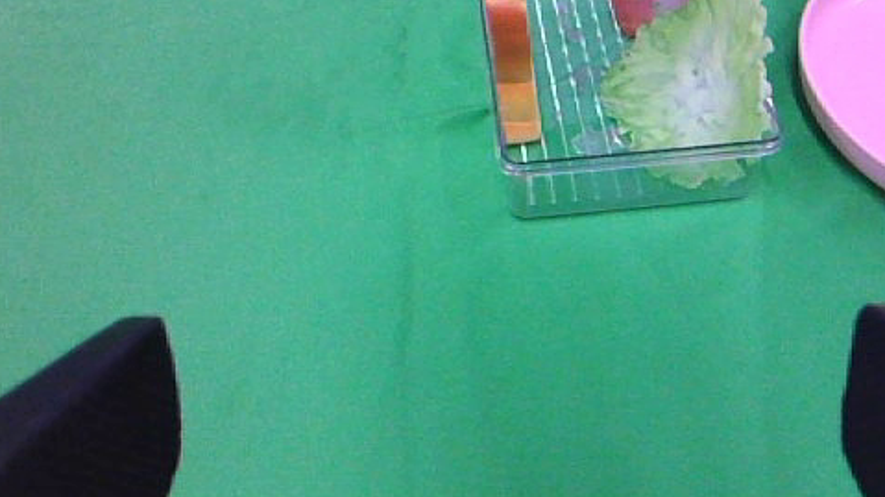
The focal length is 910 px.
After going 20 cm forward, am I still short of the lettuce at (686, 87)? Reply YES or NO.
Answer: YES
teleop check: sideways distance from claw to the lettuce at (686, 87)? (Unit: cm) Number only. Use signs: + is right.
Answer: 10.1
